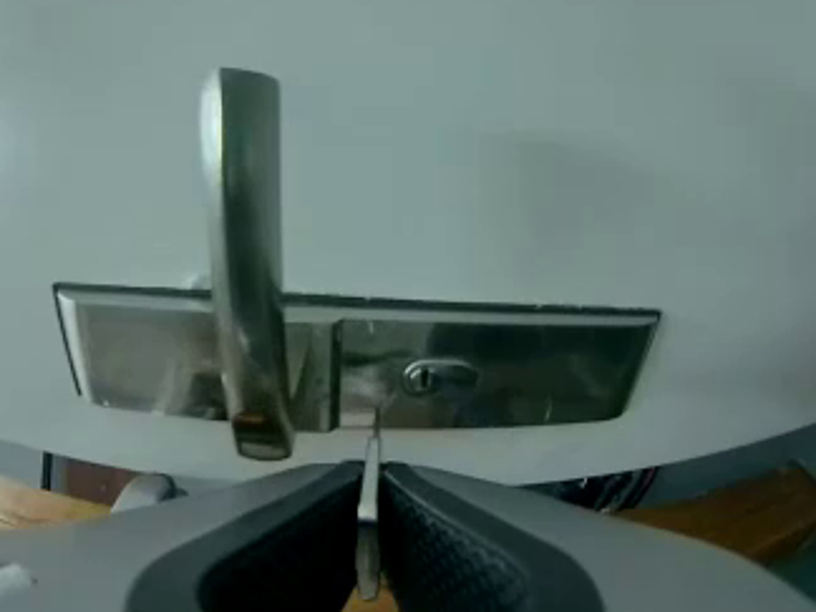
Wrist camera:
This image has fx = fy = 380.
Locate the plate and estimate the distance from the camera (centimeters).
<557, 363>, 19.7 cm
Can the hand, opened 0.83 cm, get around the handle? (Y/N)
N.
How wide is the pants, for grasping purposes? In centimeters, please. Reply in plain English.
No pants in view, so I can't say.
